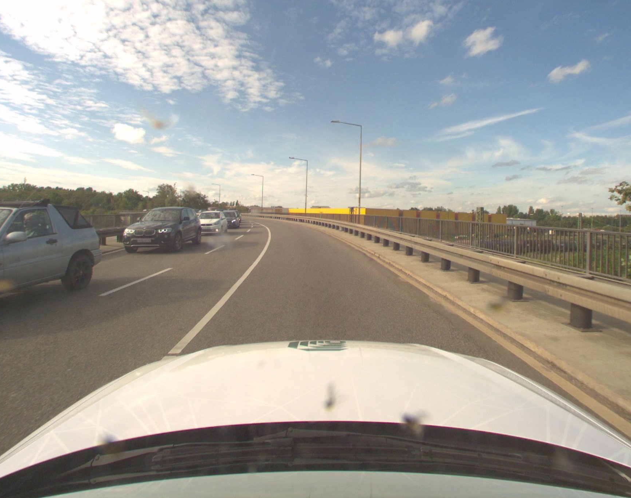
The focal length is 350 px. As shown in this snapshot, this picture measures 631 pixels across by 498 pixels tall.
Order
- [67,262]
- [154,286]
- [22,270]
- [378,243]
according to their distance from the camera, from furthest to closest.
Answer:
[378,243] → [154,286] → [67,262] → [22,270]

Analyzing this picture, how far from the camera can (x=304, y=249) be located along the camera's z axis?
1323cm

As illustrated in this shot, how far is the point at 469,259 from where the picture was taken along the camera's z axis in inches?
257

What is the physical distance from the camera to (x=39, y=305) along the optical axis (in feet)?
19.0

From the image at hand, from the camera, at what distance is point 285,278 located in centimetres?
784

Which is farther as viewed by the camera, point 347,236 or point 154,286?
point 347,236

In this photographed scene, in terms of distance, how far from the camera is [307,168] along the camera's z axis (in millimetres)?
49358

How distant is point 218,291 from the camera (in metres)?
6.66

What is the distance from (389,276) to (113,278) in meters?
6.18

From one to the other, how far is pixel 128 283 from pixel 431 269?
660 cm

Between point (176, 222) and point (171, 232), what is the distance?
39 centimetres

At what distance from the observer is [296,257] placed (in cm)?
1119

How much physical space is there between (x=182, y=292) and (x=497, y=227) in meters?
9.20

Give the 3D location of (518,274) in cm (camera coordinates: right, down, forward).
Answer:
(285, 33, 505)

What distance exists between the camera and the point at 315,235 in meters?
20.2

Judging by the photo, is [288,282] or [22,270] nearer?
[22,270]

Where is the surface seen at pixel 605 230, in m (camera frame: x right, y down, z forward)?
(5.74, -0.37, 7.03)

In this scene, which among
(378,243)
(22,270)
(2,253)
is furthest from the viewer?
(378,243)

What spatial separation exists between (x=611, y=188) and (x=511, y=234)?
422cm

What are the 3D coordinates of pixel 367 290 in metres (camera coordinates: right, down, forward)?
(0.99, 0.75, 6.78)

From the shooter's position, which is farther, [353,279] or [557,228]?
[557,228]

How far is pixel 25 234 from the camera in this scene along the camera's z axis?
5.46 m

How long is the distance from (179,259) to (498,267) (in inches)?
348
